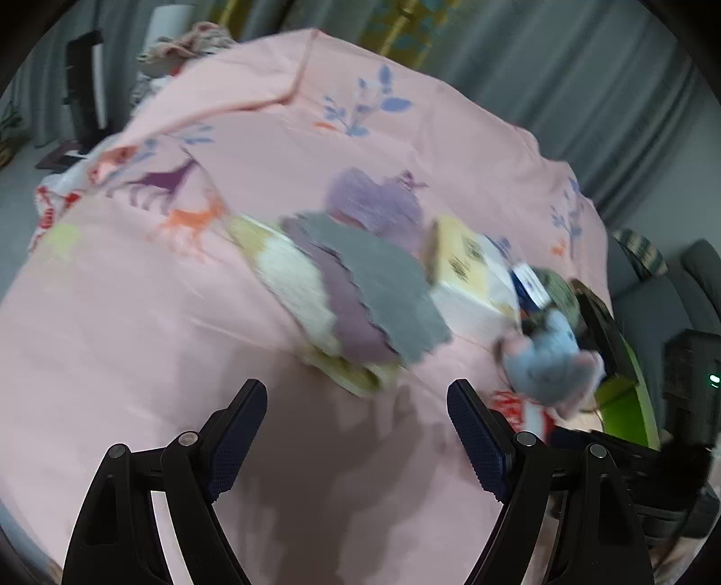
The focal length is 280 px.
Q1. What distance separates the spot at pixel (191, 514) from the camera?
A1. Around 4.1 cm

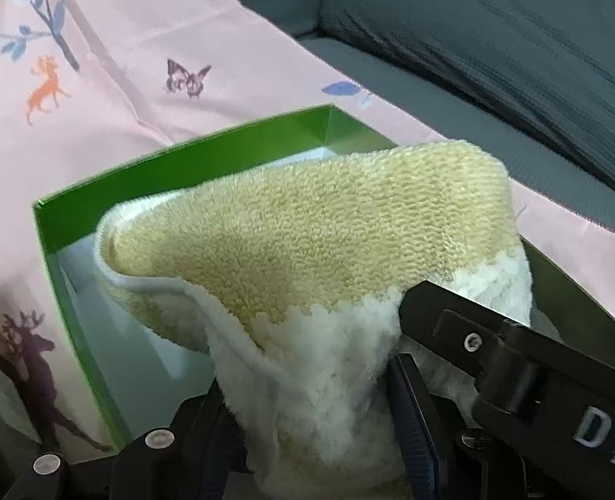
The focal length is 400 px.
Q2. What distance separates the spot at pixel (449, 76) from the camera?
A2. Around 49.0 cm

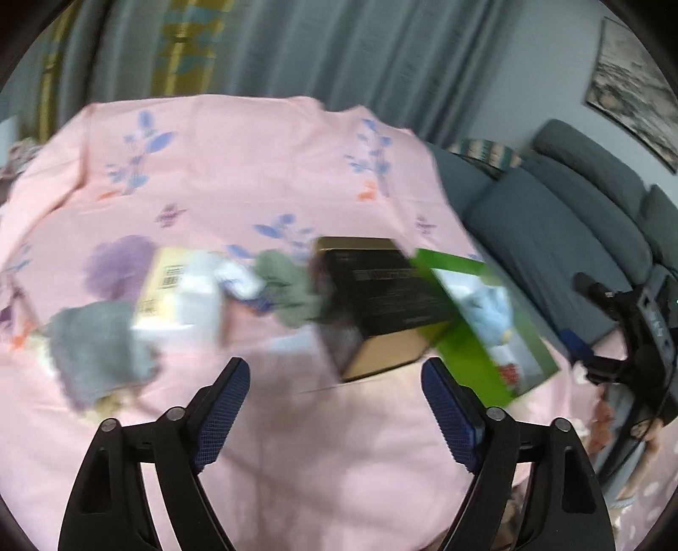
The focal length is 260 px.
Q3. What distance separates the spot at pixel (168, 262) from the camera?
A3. Around 24.7 cm

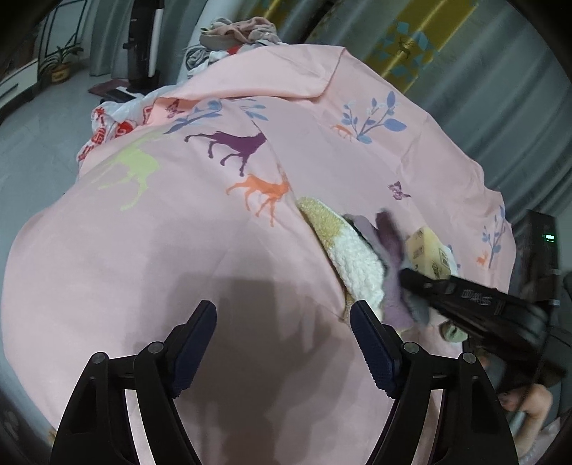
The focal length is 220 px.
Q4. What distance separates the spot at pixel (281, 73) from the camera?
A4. Around 38.8 cm

